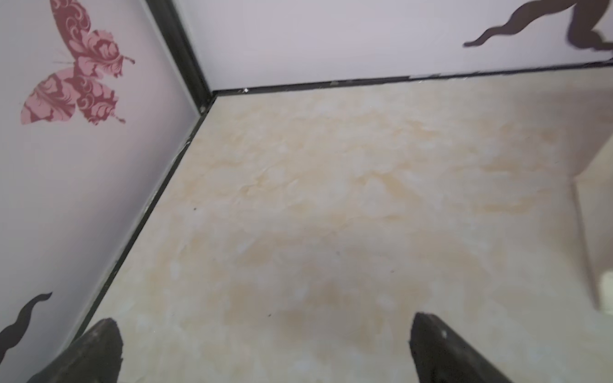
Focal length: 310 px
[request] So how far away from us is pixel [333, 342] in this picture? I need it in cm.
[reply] Close to 28.1 cm.
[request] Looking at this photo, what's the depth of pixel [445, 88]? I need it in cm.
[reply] Approximately 45.6 cm.
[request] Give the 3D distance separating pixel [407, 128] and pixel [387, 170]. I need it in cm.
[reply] ~7.3 cm
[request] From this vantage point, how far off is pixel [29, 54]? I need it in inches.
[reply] Maybe 11.4 in.
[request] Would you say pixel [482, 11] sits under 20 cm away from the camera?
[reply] no
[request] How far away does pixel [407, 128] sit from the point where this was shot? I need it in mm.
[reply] I'd say 420 mm.
